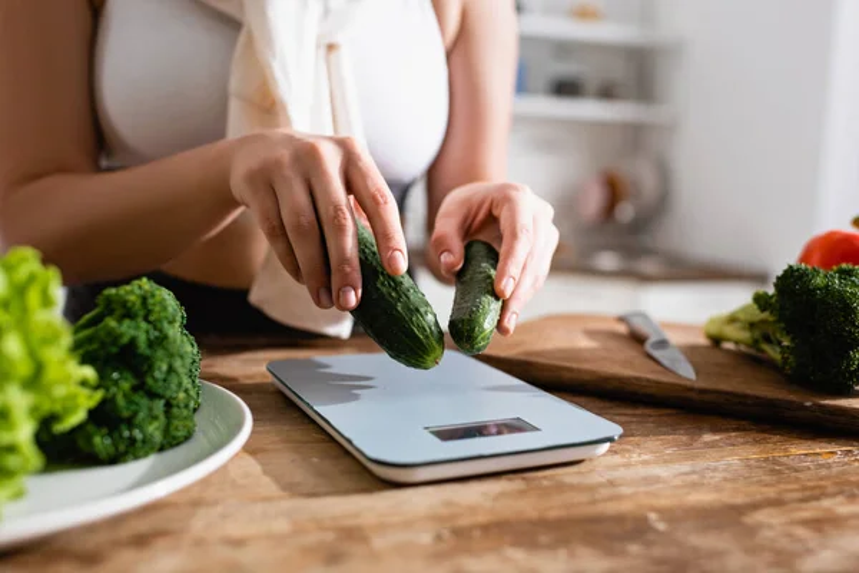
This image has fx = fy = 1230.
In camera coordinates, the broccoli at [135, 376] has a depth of 66cm.
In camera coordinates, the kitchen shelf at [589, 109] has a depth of 252cm.
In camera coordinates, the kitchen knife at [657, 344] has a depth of 99cm.
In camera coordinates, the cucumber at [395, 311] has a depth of 80cm.
